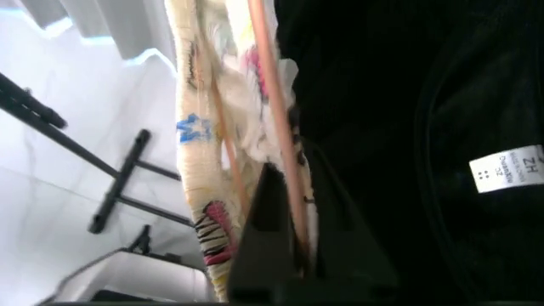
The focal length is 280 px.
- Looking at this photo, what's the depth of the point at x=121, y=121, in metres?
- 1.085 metres or so.
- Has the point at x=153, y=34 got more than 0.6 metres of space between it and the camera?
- Yes.
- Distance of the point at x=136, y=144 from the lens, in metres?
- Somewhere near 1.047 metres.
